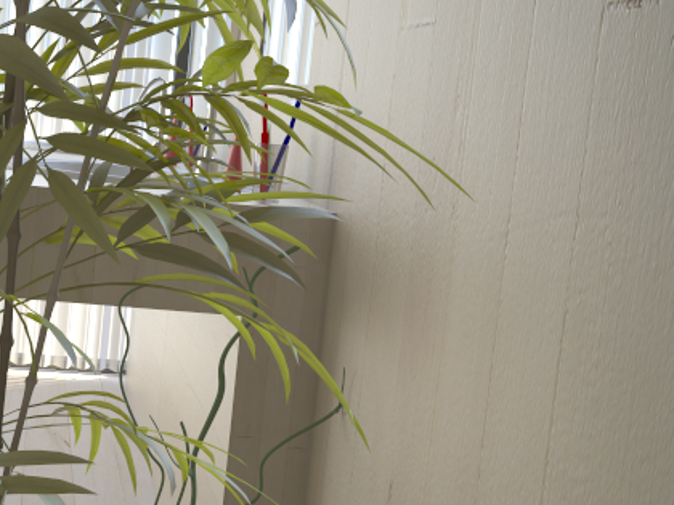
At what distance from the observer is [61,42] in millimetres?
4609

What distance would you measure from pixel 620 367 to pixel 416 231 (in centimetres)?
66

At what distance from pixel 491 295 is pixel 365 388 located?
0.53m

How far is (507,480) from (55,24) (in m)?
0.76

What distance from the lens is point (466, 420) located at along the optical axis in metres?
1.52

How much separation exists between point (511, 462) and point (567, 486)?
5.7 inches

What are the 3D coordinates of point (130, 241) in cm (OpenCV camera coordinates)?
(-32, -2, 220)

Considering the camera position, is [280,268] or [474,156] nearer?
[280,268]

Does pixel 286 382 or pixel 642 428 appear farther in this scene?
pixel 286 382

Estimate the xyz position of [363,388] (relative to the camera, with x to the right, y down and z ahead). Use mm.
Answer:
(36, 190, 1977)

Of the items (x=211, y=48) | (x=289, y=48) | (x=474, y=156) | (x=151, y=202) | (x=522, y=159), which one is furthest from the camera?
(x=211, y=48)

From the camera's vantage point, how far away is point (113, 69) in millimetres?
974

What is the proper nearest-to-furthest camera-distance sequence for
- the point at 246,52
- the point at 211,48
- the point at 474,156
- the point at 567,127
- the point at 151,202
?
the point at 246,52
the point at 151,202
the point at 567,127
the point at 474,156
the point at 211,48

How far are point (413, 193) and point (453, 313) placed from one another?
259 mm

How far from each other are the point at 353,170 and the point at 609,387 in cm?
104

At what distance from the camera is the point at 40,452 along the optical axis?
3.19 ft

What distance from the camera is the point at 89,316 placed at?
466 centimetres

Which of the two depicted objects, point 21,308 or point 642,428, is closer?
point 642,428

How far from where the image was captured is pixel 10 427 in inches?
153

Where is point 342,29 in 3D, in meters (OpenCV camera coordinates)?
(0.01, -0.36, 2.33)

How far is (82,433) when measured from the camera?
3901 millimetres

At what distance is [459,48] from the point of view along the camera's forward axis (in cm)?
166

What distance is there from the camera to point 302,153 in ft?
8.49
